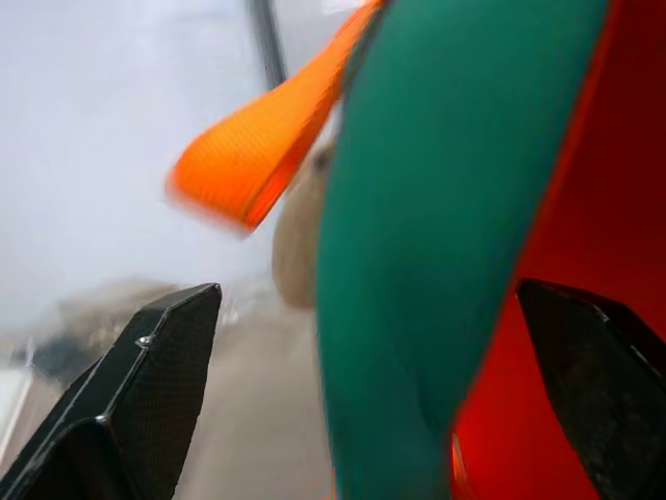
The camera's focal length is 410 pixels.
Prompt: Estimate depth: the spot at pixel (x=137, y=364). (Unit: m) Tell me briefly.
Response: It's about 0.065 meters away.

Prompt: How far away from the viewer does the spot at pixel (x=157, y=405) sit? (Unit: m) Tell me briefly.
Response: 0.068 meters or so.

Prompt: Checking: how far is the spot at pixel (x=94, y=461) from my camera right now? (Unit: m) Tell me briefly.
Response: Approximately 0.058 meters.

